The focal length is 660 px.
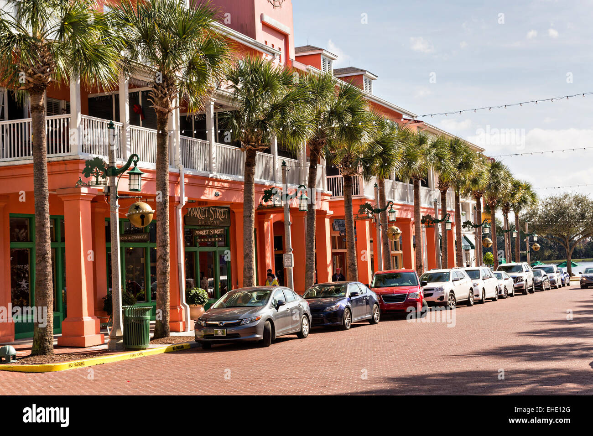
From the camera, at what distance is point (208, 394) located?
9977 millimetres

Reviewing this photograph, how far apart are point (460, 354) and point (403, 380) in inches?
135

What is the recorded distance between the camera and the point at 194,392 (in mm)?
10148

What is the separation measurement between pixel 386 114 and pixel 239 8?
13.8 meters

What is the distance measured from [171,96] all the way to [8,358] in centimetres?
804

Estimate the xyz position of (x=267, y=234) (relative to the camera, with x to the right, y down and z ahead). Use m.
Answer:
(-1.22, 0.70, 28.52)

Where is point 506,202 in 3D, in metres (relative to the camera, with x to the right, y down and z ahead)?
(18.88, -1.38, 59.81)

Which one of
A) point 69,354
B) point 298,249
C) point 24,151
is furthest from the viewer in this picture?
point 298,249

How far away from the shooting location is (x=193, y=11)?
18188 mm

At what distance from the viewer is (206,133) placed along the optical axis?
25.0m

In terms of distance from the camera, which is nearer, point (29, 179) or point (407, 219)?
point (29, 179)

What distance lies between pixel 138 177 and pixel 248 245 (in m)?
5.66

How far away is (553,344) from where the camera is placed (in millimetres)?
14539

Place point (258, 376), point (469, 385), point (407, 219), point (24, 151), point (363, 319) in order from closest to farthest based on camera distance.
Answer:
1. point (469, 385)
2. point (258, 376)
3. point (24, 151)
4. point (363, 319)
5. point (407, 219)

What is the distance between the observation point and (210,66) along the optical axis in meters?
18.1

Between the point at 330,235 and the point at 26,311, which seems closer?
the point at 26,311

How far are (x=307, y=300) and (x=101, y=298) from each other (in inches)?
279

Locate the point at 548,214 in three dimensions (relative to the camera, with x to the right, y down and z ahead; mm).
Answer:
(28457, -387, 75125)

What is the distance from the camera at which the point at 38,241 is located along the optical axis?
15.3m

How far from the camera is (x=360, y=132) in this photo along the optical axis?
999 inches

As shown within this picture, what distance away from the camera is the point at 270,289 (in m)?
18.2

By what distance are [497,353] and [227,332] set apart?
6.56 m

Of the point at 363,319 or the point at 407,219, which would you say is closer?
the point at 363,319
